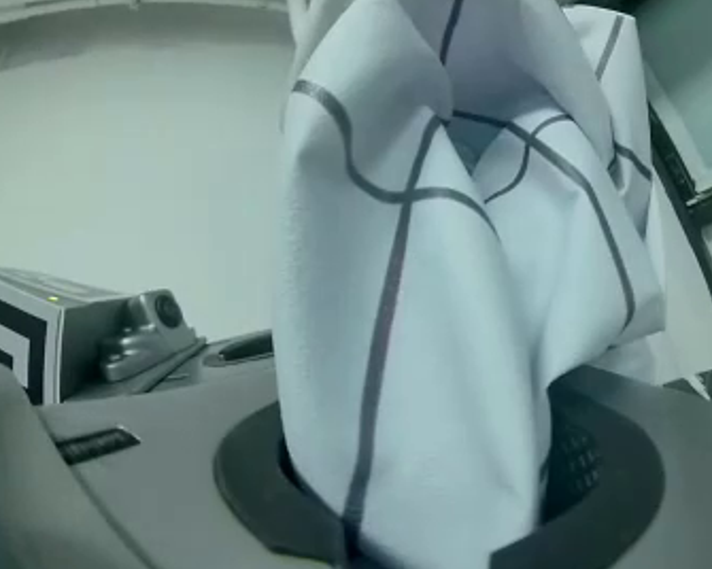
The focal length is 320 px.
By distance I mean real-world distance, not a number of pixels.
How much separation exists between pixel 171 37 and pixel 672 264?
241.0cm

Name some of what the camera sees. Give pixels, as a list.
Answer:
- tablecloth (426, 338)

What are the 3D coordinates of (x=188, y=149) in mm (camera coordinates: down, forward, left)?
(-551, 1359, 788)

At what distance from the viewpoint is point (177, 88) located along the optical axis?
1369 mm

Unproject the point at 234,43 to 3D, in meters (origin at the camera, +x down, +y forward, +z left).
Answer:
(-1.268, 1.488, 0.770)

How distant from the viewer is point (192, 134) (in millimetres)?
1372

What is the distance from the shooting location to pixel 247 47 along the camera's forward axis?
4.961 ft

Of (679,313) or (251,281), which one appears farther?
(251,281)

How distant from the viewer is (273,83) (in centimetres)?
153.1

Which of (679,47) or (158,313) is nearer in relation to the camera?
(158,313)

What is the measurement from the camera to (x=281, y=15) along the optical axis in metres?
1.599

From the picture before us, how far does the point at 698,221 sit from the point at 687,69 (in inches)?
20.32

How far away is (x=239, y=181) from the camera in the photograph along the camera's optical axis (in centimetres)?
141.8

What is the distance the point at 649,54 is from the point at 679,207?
0.543 metres

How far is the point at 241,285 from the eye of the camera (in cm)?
135.4

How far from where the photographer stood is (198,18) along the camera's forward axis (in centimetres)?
143.4

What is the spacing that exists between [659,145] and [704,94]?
231 millimetres
